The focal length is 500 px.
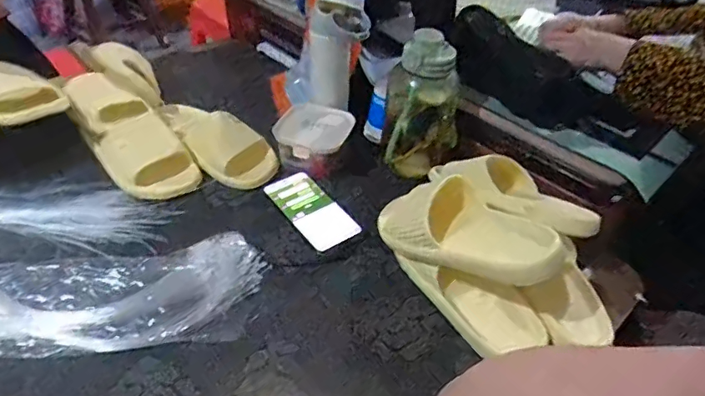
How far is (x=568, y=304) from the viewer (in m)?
0.590

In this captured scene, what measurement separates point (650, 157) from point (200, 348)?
62.2cm

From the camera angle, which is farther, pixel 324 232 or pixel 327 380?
pixel 324 232

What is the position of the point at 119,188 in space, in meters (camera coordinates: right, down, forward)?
(-0.337, -0.013, 0.722)

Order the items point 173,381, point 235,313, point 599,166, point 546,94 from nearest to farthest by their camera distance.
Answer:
1. point 173,381
2. point 235,313
3. point 599,166
4. point 546,94

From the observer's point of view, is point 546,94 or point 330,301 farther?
point 546,94

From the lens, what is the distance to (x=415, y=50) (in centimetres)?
67.7

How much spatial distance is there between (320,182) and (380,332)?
0.276 metres

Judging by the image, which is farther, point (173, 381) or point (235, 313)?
point (235, 313)

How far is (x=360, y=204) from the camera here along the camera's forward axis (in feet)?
2.530

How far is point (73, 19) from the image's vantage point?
2.305 m

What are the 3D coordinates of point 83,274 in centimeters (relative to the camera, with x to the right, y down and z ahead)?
(-32.3, 9.2, 59.8)

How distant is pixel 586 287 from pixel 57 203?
27.91 inches

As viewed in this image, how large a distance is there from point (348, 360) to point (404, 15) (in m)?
0.729

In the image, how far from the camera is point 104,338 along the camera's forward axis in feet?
1.772

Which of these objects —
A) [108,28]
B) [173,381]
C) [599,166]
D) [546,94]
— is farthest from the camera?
[108,28]

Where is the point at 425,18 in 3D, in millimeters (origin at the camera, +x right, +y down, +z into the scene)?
(119, -294, 811)

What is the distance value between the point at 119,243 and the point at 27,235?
0.406 ft

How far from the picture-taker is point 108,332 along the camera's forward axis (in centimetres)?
54.5

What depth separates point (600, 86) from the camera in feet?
2.504

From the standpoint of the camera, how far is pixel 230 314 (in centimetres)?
57.2

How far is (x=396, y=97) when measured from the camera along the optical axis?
738mm

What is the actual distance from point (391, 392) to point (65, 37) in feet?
8.327
